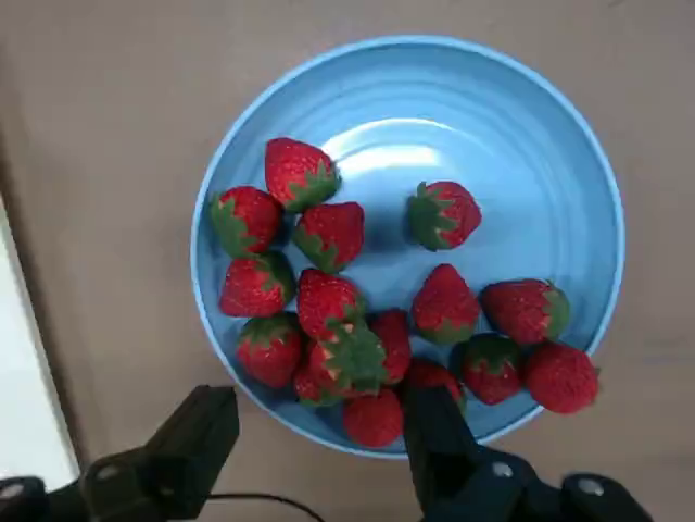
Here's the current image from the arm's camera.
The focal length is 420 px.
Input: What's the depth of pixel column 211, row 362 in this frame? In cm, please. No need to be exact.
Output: 23 cm
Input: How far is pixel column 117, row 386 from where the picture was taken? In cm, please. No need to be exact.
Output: 24 cm
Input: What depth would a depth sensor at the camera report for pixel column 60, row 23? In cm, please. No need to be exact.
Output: 19 cm
